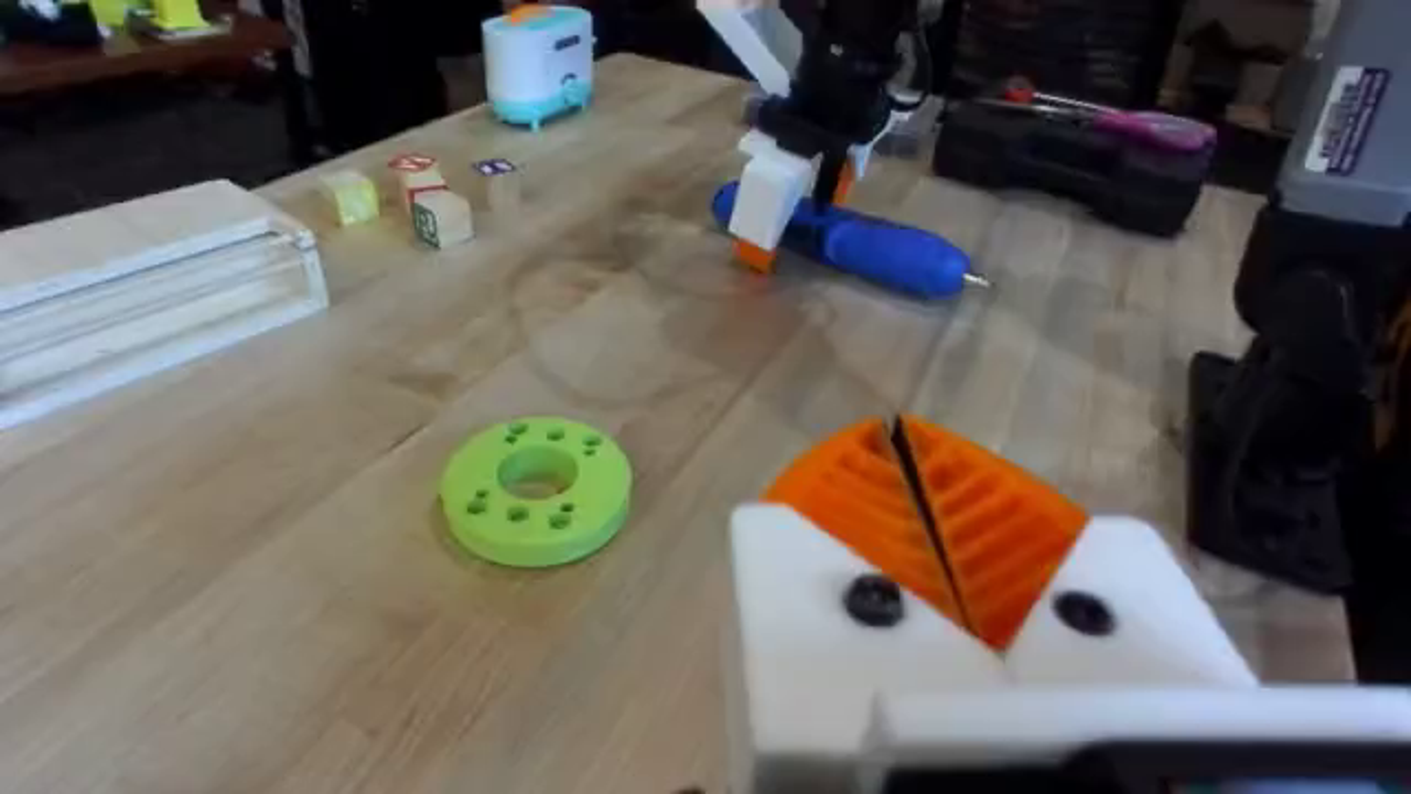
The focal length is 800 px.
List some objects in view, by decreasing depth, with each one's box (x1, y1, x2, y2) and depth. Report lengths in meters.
1. toy toaster: [483, 4, 593, 130]; 0.756 m
2. black plastic case: [933, 104, 1215, 236]; 0.695 m
3. wooden letter block: [472, 159, 523, 223]; 0.635 m
4. wooden letter block: [388, 154, 448, 212]; 0.616 m
5. wooden letter block: [322, 170, 379, 227]; 0.599 m
6. wooden letter block: [412, 190, 474, 249]; 0.577 m
7. green plastic disc: [441, 417, 633, 567]; 0.393 m

